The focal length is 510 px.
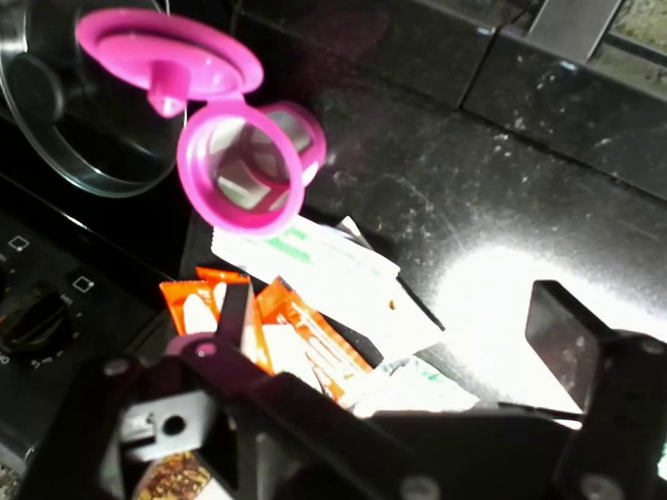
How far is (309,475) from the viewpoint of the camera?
8.0 centimetres

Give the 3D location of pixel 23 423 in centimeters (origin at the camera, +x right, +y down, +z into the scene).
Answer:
(-22.0, 12.4, 34.7)

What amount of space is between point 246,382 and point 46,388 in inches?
13.45

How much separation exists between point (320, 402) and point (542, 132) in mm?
138

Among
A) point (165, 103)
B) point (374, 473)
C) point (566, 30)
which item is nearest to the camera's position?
point (374, 473)

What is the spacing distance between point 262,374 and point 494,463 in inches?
1.77

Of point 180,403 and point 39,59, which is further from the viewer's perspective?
point 39,59

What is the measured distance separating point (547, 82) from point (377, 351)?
14.0 cm

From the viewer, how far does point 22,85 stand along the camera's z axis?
363 millimetres

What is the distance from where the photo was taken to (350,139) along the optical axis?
210mm

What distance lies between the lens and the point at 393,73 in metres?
0.192

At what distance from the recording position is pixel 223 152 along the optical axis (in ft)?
0.672

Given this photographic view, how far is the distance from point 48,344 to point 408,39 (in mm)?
344

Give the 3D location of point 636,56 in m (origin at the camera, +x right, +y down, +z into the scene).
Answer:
(0.231, -0.149, 0.410)

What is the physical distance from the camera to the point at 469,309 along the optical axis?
0.224m

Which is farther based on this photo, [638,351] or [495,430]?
[638,351]

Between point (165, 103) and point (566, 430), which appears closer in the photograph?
point (566, 430)

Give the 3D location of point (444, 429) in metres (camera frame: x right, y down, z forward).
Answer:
(0.020, 0.033, 0.094)

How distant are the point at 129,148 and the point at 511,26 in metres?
0.361

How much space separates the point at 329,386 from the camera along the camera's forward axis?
0.883 ft

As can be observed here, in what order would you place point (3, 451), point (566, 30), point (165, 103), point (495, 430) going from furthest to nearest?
point (3, 451), point (566, 30), point (165, 103), point (495, 430)

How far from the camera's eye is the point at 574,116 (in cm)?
17.8

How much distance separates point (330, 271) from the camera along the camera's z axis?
236mm
